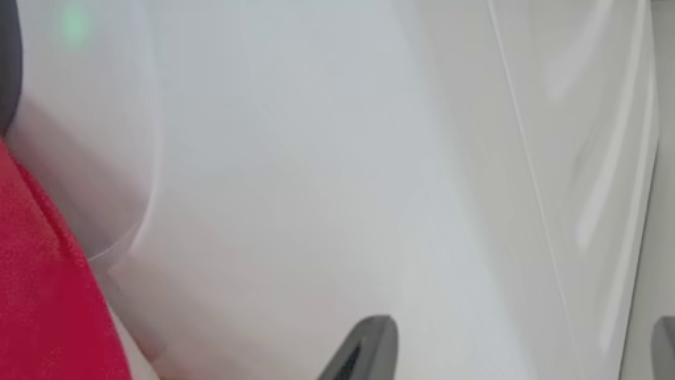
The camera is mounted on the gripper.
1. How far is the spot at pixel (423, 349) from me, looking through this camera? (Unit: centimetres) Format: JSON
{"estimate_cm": 26.0}
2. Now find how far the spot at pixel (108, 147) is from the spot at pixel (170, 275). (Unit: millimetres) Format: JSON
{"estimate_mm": 58}
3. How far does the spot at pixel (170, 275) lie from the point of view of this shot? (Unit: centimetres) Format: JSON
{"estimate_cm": 29.8}
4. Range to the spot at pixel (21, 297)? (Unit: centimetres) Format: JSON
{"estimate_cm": 27.4}
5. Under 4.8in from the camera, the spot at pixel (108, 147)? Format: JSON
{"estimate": false}
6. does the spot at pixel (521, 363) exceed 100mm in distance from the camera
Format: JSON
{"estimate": true}
